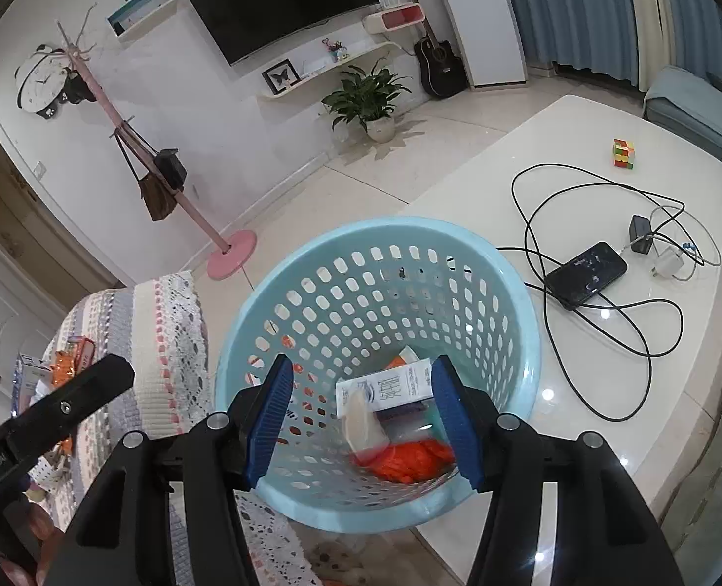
Query: is point column 435, row 262 closer than 0.19 meters to the camera
Result: No
Query: What depth does the camera see the pink coat stand at column 231, row 255 at?
Result: Roughly 1.604 meters
Query: Compute the depth of point column 146, row 308 in camera coordinates.
Result: Roughly 0.247 meters
Query: Quick one: depth of the light blue perforated basket at column 365, row 290?
Result: Roughly 0.346 meters
Query: Locate a black phone with one point.
Result: column 587, row 275
Query: Point to an orange wrapper, then give the depth in meters.
Result: column 409, row 459, 0.293 meters
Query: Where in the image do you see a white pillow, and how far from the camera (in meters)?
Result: Not found
